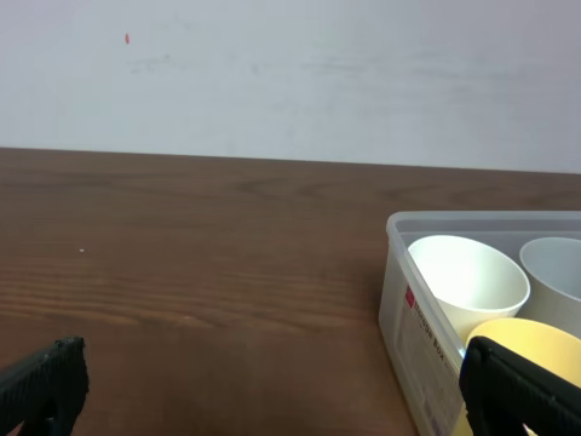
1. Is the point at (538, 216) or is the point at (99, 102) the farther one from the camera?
The point at (99, 102)
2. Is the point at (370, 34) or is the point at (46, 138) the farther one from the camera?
The point at (46, 138)
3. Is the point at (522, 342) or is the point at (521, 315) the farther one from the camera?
The point at (521, 315)
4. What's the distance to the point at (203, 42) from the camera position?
53.0 cm
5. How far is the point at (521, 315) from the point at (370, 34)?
39.9 cm
